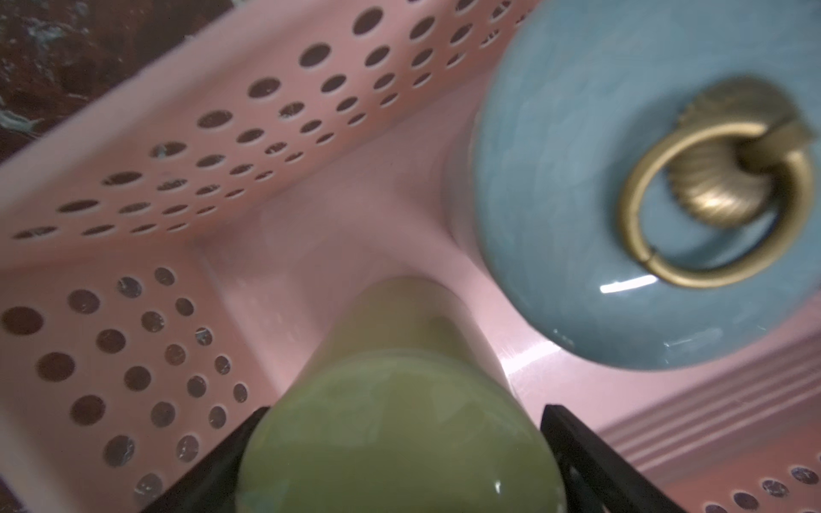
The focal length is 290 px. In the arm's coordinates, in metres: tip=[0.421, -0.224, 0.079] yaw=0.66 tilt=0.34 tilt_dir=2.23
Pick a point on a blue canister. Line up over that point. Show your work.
Blue canister: at (637, 88)
Spot straight below the gripper: (409, 342)
Gap right in the picture ≈ 0.036 m
Gap up in the picture ≈ 0.081 m
Picture right, in the arm's axes = (cos(yaw), sin(yaw)) = (cos(0.66), sin(0.66)) = (0.790, 0.613)
Picture up, in the arm's axes = (-sin(yaw), cos(yaw)) = (-0.613, 0.790)
Move = gap right · picture right + gap up · picture up = 0.036 · (0.790, 0.613) + 0.081 · (-0.613, 0.790) = (-0.021, 0.086) m
New position = tip + move = (0.421, -0.224) + (-0.021, 0.086) = (0.400, -0.138) m
Length of the move = √((-0.021)² + 0.086²) = 0.089 m
Lined up before the move (within 0.02 m)? 0.089 ≥ 0.02, so no
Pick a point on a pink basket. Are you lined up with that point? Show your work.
Pink basket: at (181, 284)
Spot straight below the gripper: (409, 342)
Gap right in the picture ≈ -0.105 m
Gap up in the picture ≈ 0.033 m
Picture right, in the arm's axes = (cos(yaw), sin(yaw)) = (cos(0.66), sin(0.66)) = (0.790, 0.613)
Picture up, in the arm's axes = (-sin(yaw), cos(yaw)) = (-0.613, 0.790)
Move = gap right · picture right + gap up · picture up = -0.105 · (0.790, 0.613) + 0.033 · (-0.613, 0.790) = (-0.103, -0.038) m
New position = tip + move = (0.421, -0.224) + (-0.103, -0.038) = (0.318, -0.262) m
Length of the move = √((-0.103)² + (-0.038)²) = 0.110 m
Lined up (within 0.02 m)? 0.110 ≥ 0.02, so no
